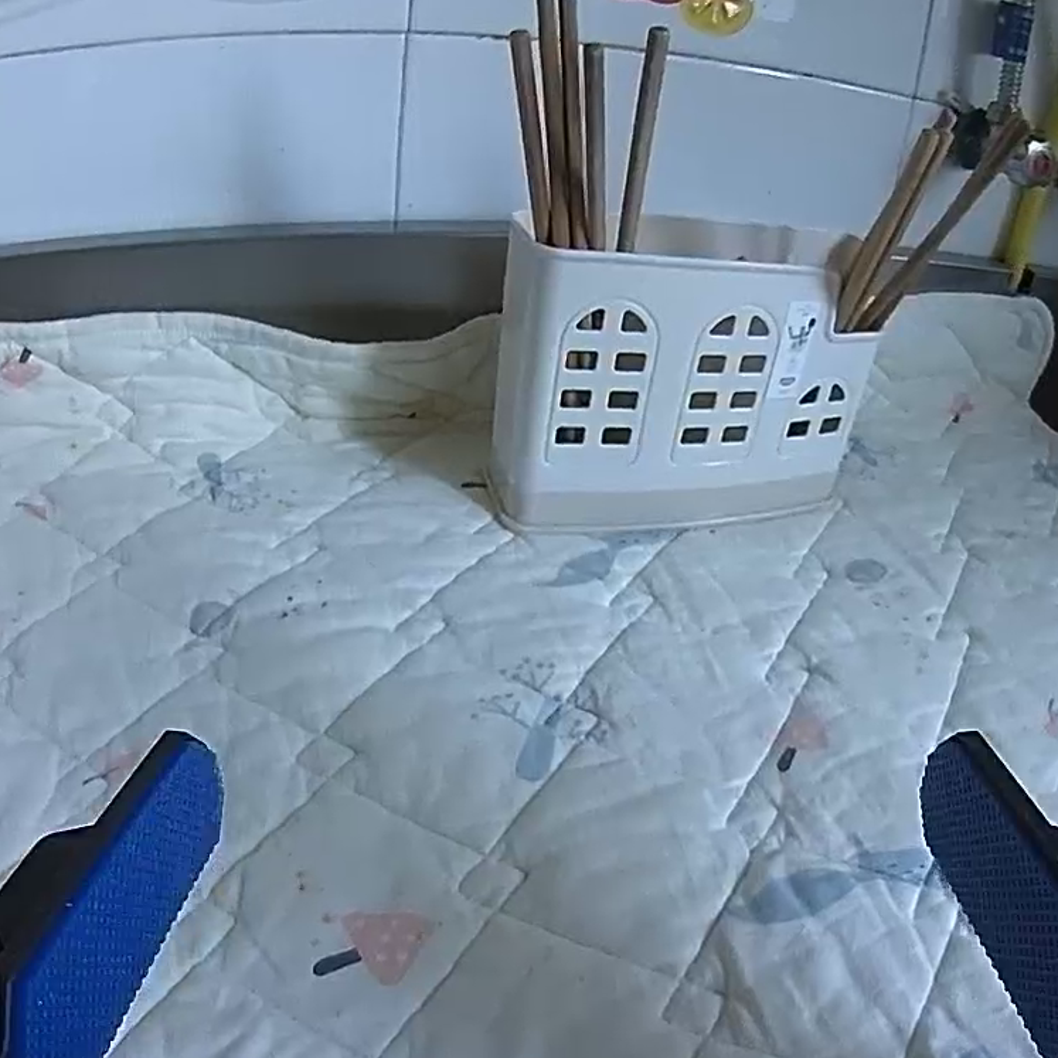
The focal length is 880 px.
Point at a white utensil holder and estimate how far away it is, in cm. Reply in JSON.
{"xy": [677, 380], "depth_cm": 39.9}
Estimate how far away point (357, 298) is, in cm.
46.3
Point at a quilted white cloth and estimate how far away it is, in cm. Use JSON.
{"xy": [567, 1044], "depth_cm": 21.2}
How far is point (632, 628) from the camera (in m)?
0.37
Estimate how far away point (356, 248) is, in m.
0.45
